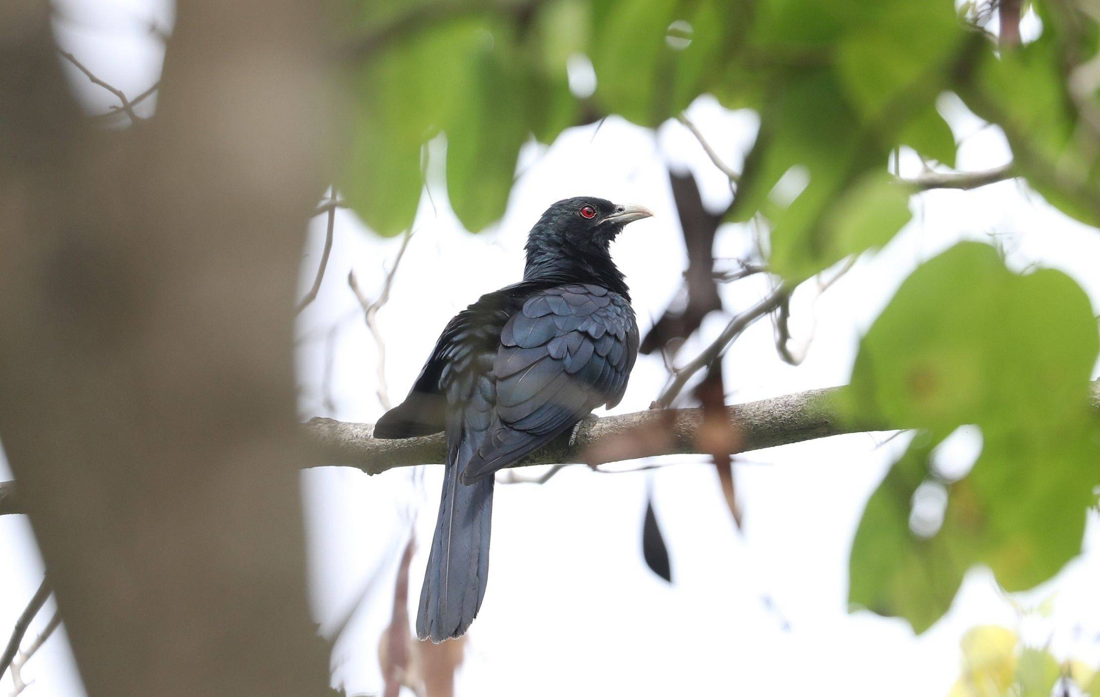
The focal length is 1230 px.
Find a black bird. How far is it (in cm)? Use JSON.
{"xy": [516, 388], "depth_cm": 105.9}
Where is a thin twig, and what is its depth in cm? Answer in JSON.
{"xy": [374, 317], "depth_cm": 99.5}
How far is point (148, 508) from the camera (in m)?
0.430
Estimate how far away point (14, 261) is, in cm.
43.1
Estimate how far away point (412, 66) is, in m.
0.572
